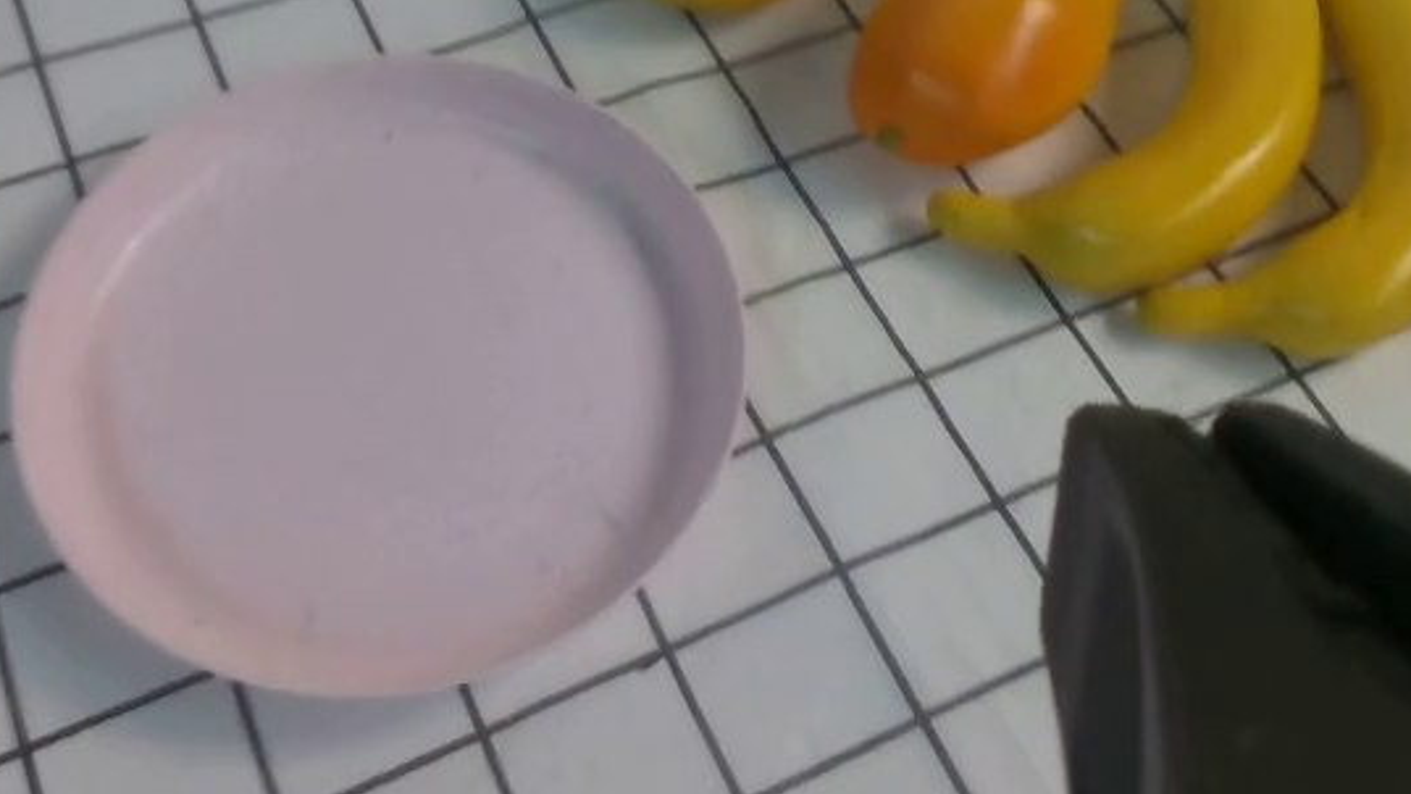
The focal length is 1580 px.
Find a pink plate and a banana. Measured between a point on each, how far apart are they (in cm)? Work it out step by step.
Pink plate: pixel (379, 390), depth ≈ 41.0 cm
Banana: pixel (1146, 216), depth ≈ 41.3 cm
Offset in the image plane ≈ 20.4 cm
Depth offset = 41.3 - 41.0 = 0.3 cm
Total distance = √(offset in the image plane² + depth offset²) = √(20.4² + 0.3²) = 20.4 cm
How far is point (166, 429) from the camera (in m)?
0.402
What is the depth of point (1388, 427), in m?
0.410
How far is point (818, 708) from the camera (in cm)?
37.0
